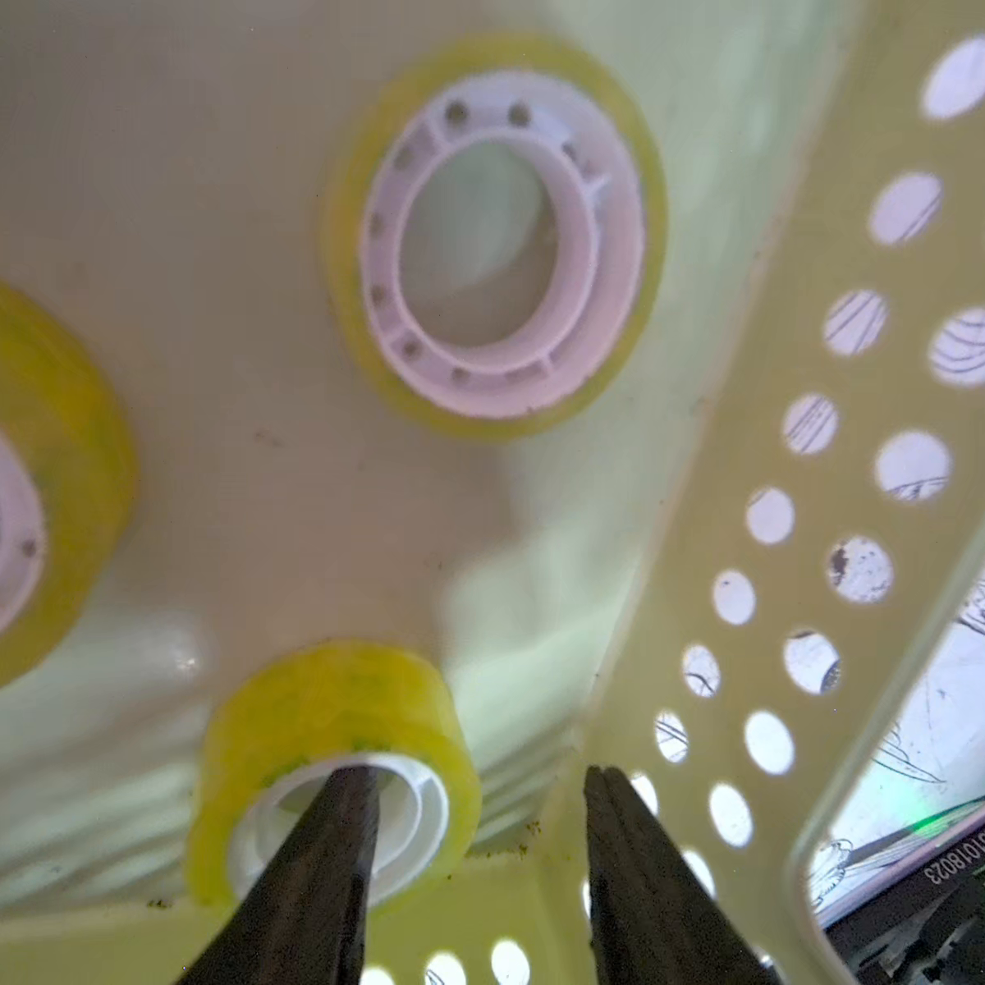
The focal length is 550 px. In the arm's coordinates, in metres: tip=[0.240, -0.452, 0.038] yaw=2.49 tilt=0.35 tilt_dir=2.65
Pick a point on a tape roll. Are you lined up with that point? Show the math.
Tape roll: at (353, 703)
Spot straight below the gripper: (482, 777)
Offset right in the image ≈ -0.020 m
Offset up in the image ≈ 0.019 m
Image right, in the arm's axes = (cos(yaw), sin(yaw)) = (cos(2.49), sin(2.49)) = (-0.795, 0.606)
Image up, in the arm's axes = (-sin(yaw), cos(yaw)) = (-0.606, -0.795)
Move = offset right * image right + offset up * image up = -0.020 * (-0.795, 0.606) + 0.019 * (-0.606, -0.795) = (0.004, -0.027) m
New position = tip + move = (0.240, -0.452) + (0.004, -0.027) = (0.244, -0.479) m
Length of the move = sqrt(0.004^2 + (-0.027)^2) = 0.027 m
Lined up (within 0.02 m)? 0.027 >= 0.02, so no
